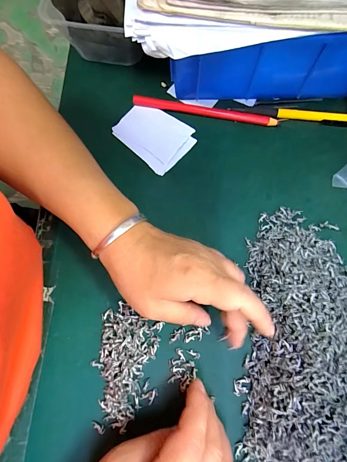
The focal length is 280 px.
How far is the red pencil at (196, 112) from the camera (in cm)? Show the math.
Edges: (132, 100), (278, 123)
Actual size parallel to the image plane ~ 16.3 cm
Apparent size = sqrt((278 - 132)**2 + (123 - 100)**2) = 148 px
Depth = focal length * actual size / apparent size = 280 * 16.3 / 148 = 30.8 cm
